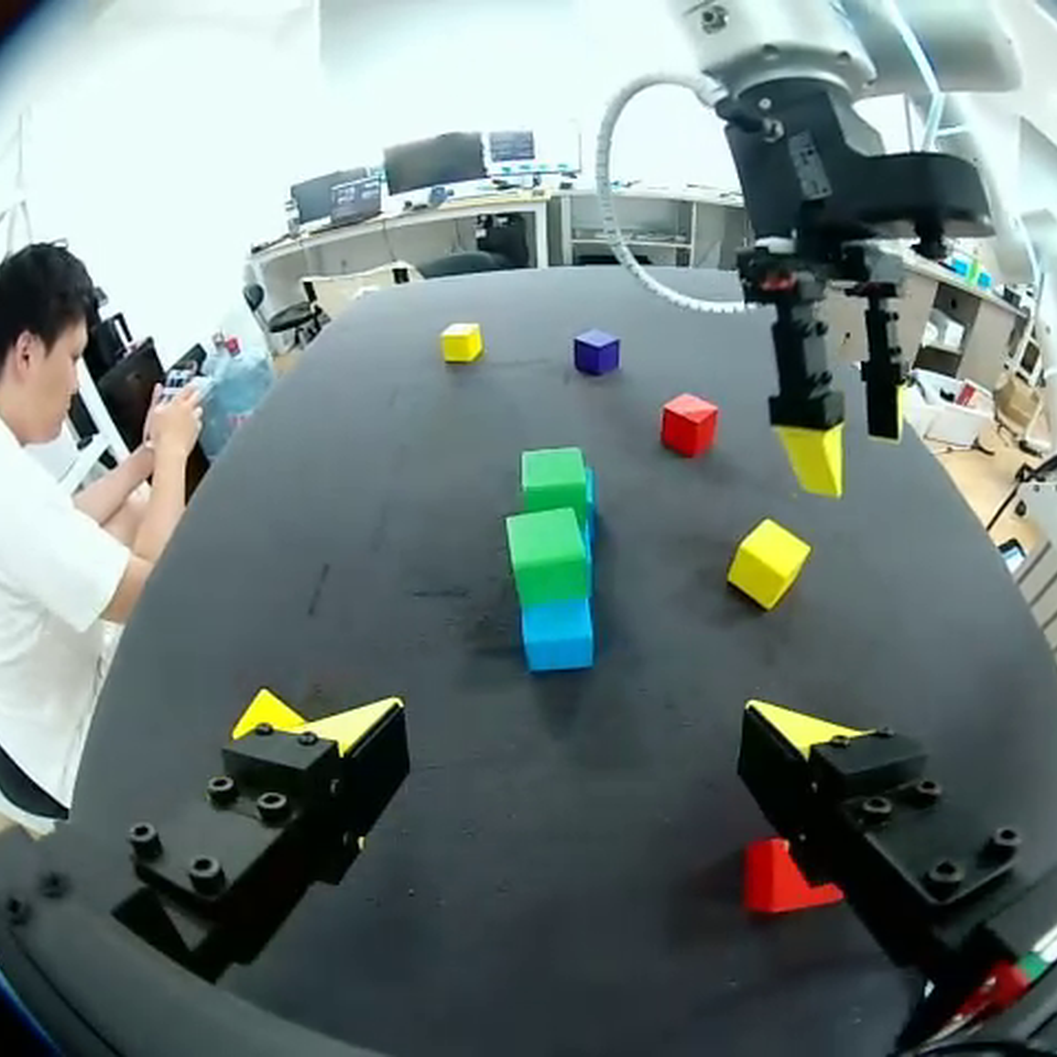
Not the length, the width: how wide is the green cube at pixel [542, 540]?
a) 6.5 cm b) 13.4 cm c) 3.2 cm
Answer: c
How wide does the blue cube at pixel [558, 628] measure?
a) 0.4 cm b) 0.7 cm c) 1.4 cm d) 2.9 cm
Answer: d
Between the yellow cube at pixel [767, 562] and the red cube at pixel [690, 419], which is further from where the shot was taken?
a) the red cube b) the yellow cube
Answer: a
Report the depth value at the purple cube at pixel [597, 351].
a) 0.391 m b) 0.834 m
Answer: a
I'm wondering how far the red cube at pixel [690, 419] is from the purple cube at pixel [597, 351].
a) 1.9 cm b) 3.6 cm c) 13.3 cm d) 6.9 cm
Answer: c
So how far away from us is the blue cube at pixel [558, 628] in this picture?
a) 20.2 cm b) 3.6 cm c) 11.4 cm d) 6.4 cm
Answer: a
